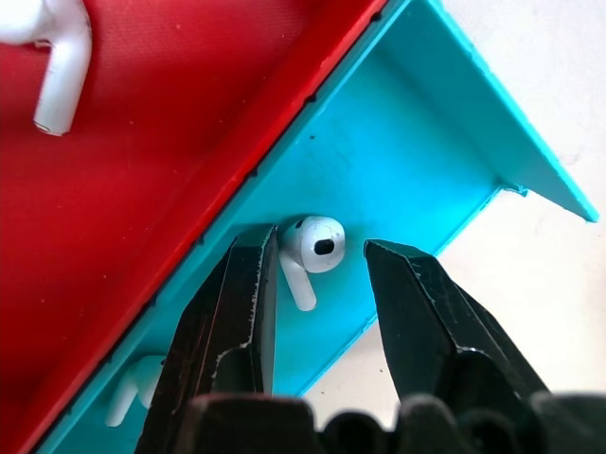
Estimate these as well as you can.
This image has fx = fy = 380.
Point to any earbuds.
(316, 239)

